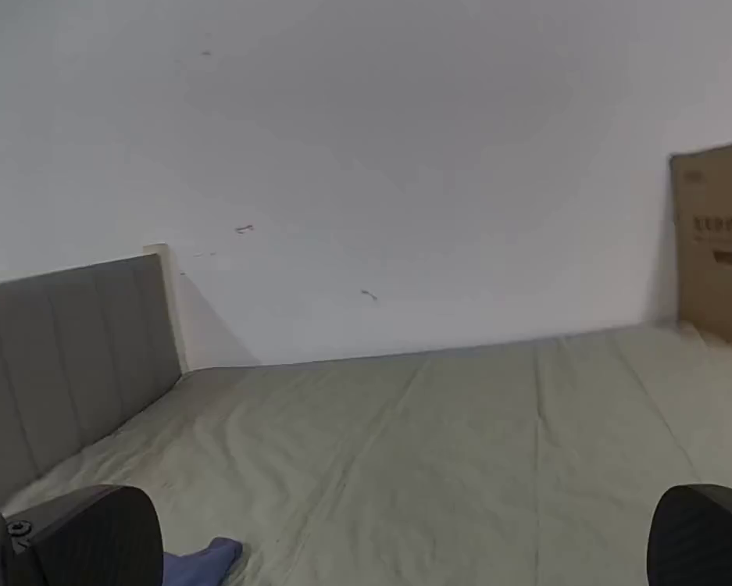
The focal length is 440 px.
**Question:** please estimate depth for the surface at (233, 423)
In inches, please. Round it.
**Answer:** Approximately 34 inches.

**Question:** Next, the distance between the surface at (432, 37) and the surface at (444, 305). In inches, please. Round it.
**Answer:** I'd say 29 inches.

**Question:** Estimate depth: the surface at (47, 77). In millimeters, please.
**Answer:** Approximately 1214 millimeters.

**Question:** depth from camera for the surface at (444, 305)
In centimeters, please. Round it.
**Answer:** Roughly 120 centimeters from the viewpoint.

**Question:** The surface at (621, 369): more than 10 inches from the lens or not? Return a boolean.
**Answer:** True

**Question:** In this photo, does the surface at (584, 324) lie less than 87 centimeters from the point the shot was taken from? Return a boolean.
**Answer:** False

